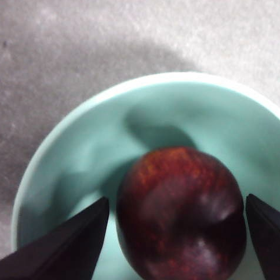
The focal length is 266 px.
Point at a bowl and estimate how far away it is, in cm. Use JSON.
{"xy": [74, 151], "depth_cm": 11.4}
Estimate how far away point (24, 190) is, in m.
0.095
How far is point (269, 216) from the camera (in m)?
0.098
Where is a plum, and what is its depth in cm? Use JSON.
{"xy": [181, 213], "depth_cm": 9.8}
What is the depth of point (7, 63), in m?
0.137
